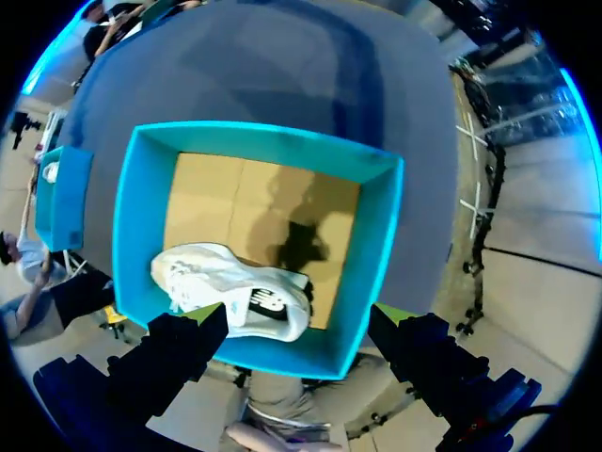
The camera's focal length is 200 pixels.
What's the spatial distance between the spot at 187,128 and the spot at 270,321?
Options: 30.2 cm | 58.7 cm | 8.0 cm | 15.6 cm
30.2 cm
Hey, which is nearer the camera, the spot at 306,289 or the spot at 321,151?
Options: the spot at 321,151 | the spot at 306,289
the spot at 321,151
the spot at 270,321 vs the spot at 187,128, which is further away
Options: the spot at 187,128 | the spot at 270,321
the spot at 270,321
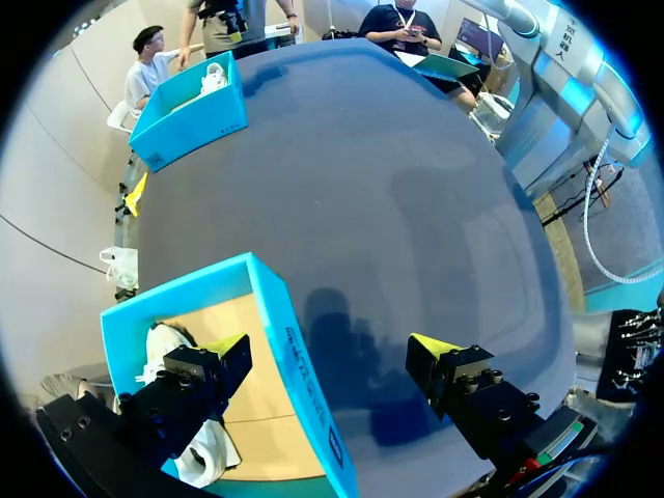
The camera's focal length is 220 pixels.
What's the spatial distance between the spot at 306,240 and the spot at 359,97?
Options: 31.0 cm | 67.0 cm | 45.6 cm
45.6 cm
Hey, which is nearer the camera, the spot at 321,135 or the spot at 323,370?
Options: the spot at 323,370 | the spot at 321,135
the spot at 323,370
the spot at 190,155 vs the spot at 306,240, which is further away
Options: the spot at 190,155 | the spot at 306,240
the spot at 190,155
